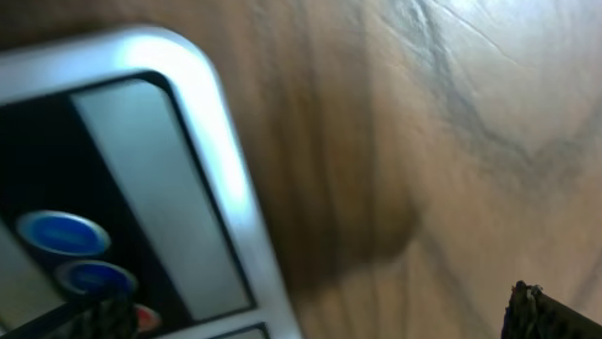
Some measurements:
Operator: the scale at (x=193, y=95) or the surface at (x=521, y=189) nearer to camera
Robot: scale at (x=193, y=95)
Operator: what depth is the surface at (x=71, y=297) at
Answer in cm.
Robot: 9.5
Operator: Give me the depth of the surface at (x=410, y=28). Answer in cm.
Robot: 8.9
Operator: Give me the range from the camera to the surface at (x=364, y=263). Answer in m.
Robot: 0.125
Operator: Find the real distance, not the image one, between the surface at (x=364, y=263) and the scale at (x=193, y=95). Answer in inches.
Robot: 3.0
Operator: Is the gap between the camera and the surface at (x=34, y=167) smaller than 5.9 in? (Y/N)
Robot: Y.
